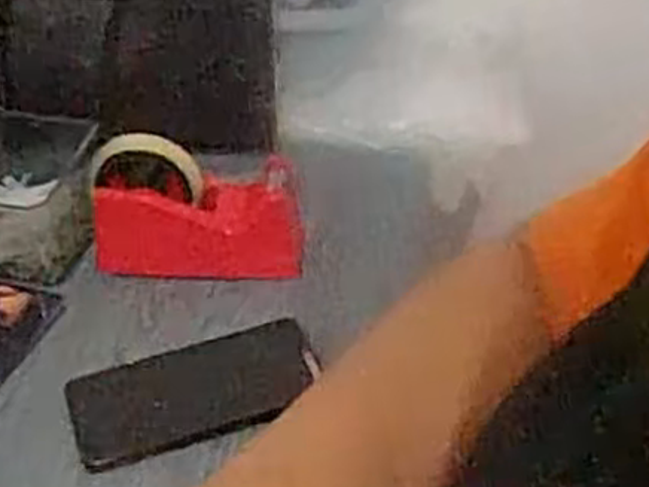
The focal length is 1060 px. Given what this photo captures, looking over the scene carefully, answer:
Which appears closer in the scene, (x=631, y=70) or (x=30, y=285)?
(x=30, y=285)

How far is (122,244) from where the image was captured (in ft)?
2.563

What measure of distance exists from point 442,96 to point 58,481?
0.462m

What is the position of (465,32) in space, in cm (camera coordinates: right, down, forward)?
(12.2, -18.6, 94.4)

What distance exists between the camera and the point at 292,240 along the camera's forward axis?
30.77 inches

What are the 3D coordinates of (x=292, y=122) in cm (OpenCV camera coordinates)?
(-2.7, -10.1, 89.2)

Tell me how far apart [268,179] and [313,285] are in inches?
3.44

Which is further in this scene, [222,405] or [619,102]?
[619,102]

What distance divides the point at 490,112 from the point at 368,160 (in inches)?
4.40

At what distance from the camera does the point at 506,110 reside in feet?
3.035

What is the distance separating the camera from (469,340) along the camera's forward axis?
0.368 meters

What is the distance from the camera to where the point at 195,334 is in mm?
763

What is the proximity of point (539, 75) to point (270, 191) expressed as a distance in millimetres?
300

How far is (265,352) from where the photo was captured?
73.4cm

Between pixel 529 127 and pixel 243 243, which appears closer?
pixel 243 243

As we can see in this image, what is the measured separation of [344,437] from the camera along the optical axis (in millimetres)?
342

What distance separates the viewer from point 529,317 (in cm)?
36.3

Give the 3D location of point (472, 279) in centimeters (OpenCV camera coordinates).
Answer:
(5.3, 1.3, 39.2)

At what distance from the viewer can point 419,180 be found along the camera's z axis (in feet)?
3.065

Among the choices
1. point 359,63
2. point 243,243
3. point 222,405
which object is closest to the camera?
point 222,405

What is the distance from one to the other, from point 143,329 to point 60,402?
8.8 centimetres

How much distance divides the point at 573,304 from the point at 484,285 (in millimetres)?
37

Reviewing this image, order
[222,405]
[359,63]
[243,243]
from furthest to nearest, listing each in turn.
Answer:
[359,63]
[243,243]
[222,405]
